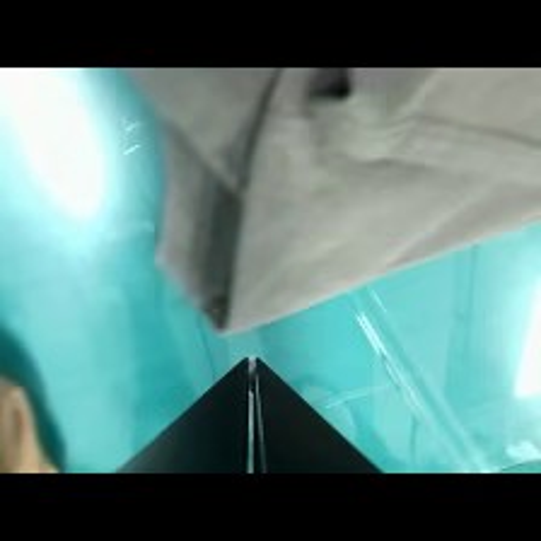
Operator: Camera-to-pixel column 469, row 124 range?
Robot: Close to 29.0 centimeters.
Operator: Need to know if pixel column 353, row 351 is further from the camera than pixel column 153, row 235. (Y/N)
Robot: Y.
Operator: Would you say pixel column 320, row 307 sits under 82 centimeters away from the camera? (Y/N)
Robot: Y.
